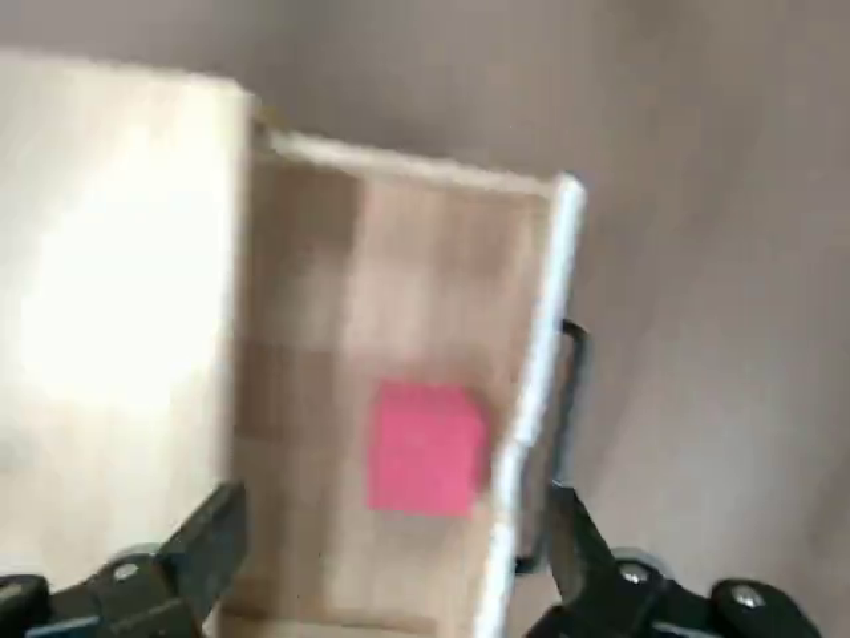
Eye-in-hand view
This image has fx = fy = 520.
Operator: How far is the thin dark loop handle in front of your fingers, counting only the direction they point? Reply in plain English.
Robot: Approx. 11.3 inches.
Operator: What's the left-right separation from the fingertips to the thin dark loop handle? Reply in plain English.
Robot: Probably 4.7 inches right.
